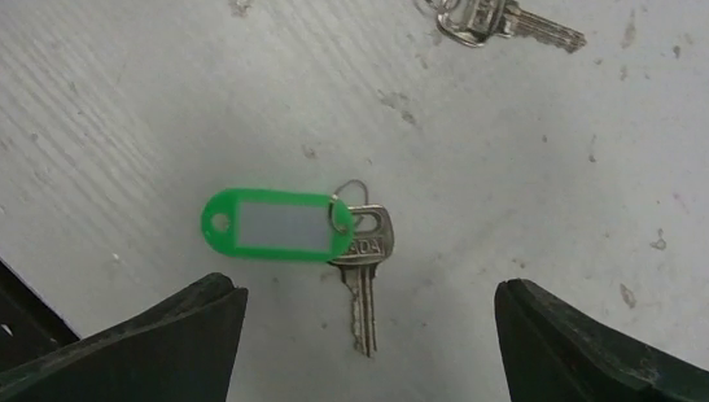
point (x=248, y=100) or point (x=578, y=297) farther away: point (x=578, y=297)
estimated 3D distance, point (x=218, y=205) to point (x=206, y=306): 7.1 centimetres
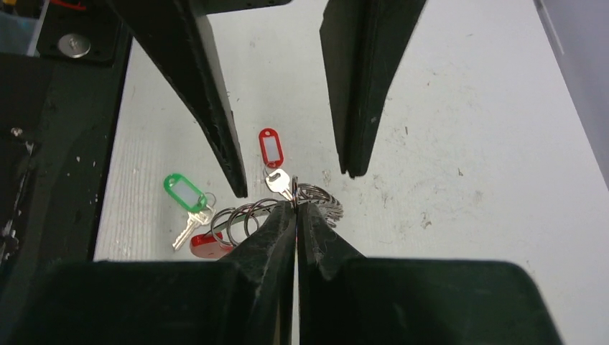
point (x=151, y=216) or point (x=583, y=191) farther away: point (x=583, y=191)
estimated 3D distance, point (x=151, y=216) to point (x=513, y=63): 61.0 centimetres
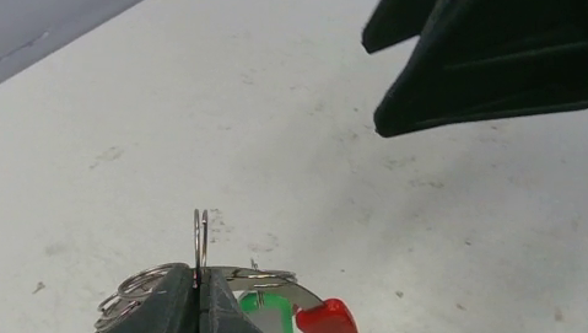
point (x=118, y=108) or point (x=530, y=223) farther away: point (x=118, y=108)
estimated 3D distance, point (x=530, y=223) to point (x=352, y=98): 21.3 centimetres
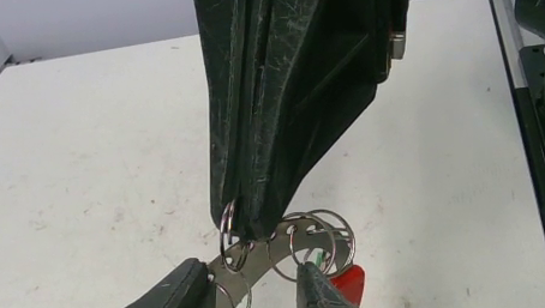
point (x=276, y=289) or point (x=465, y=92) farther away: point (x=465, y=92)
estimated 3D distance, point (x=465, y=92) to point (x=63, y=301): 41.9 centimetres
